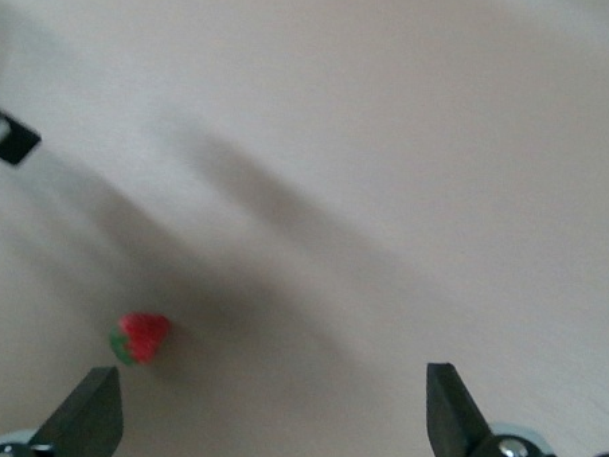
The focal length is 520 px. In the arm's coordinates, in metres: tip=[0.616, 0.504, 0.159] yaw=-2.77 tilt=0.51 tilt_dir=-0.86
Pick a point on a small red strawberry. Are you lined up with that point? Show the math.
Small red strawberry: pixel (139, 332)
Going straight down, the gripper lands at: (337, 374)
Error right in the picture ≈ -0.119 m
Error up in the picture ≈ 0.026 m
Picture right, in the arm's axes = (cos(yaw), sin(yaw)) = (cos(-2.77), sin(-2.77)) = (-0.932, -0.363)
Picture up, in the arm's axes = (-sin(yaw), cos(yaw)) = (0.363, -0.932)
Move = error right * picture right + error up * picture up = -0.119 * (-0.932, -0.363) + 0.026 * (0.363, -0.932) = (0.120, 0.019) m
Target = tip + move = (0.616, 0.504) + (0.120, 0.019) = (0.736, 0.523) m
Distance to move = sqrt(0.120^2 + 0.019^2) = 0.121 m
Lined up (within 0.02 m)? 0.121 >= 0.02, so no
